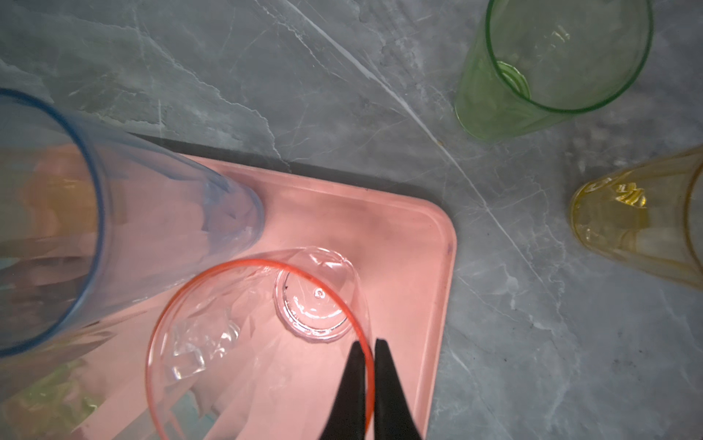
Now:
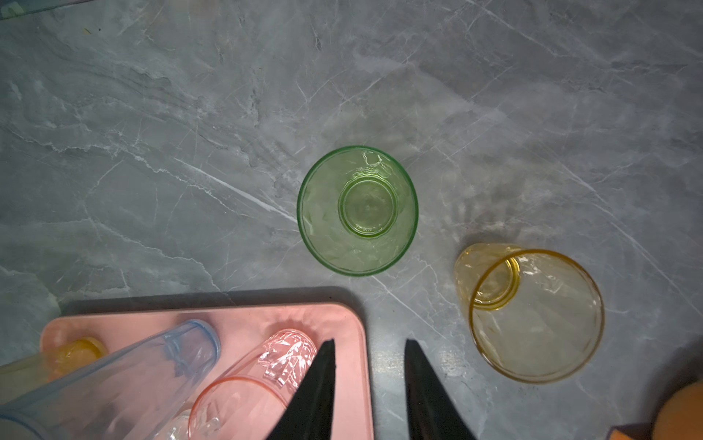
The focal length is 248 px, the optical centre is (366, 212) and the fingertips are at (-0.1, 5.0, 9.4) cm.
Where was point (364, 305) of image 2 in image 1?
[455, 218]
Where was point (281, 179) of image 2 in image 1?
[392, 45]
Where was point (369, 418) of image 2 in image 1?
[434, 356]
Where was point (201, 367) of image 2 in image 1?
[233, 236]
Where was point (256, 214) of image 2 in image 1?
[351, 78]
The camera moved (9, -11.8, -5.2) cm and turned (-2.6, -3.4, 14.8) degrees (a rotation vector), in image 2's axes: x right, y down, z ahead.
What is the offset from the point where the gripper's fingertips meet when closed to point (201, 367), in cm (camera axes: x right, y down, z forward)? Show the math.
Same point in image 1: (233, 236)
Lens distortion: small
With the camera's turn undone = (233, 236) rotated by (2.6, 3.4, -14.8) degrees = (261, 254)
Shift in y = 254 - 367 = -113 px
Pixels from centre = 254 - 212 = 42 px
Depth = (focal length * move down - pixels from centre * move ahead) / shift = (248 * (-11.8) - 42 * (-5.2)) / (-113) = (-2926.4 - (-218.4)) / (-113) = -2708 / (-113) = 24.0 cm
Right of the camera ~ -16.2 cm
Down from the camera ~ 14.1 cm
Offset = (right, down, depth) - fingertips = (-16.2, 14.1, 24.0) - (-0.1, 5.0, 9.4) = (-16.1, 9.1, 14.6) cm
Is that point where the fingertips would close? no
